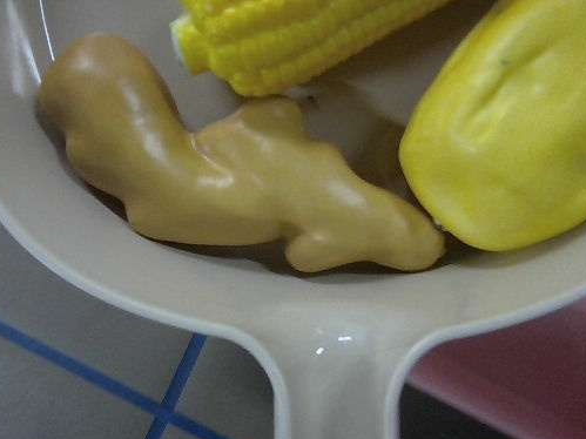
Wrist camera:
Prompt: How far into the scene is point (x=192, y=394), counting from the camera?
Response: 386 millimeters

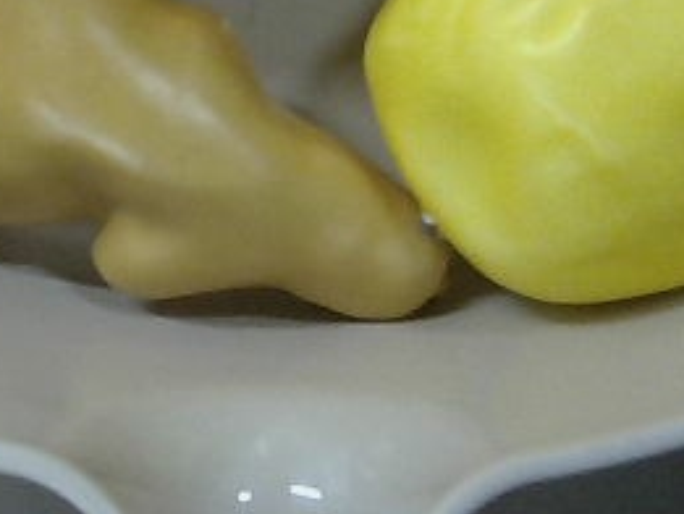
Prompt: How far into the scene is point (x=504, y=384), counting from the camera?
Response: 150 millimeters

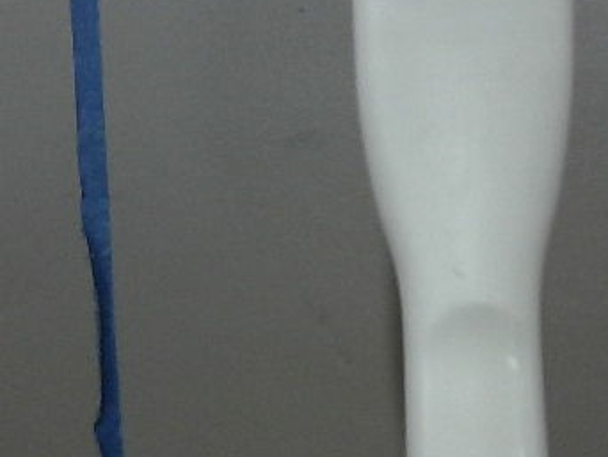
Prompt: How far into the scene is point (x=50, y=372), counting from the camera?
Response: 288 millimeters

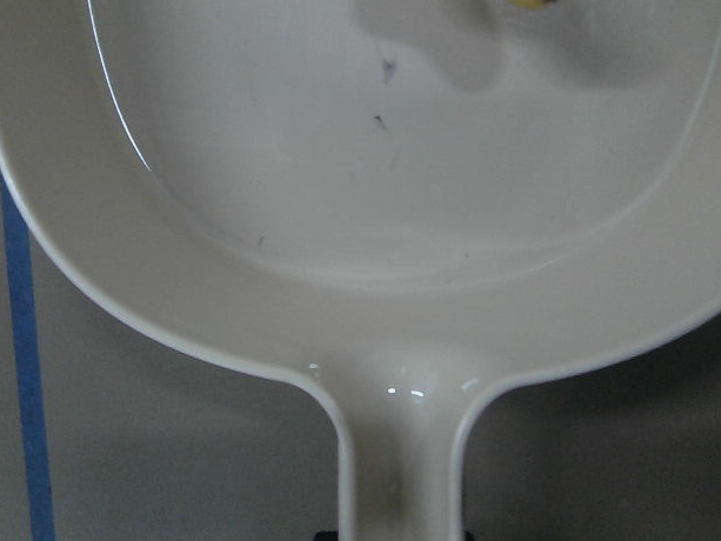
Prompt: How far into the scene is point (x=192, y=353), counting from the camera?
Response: 144 millimeters

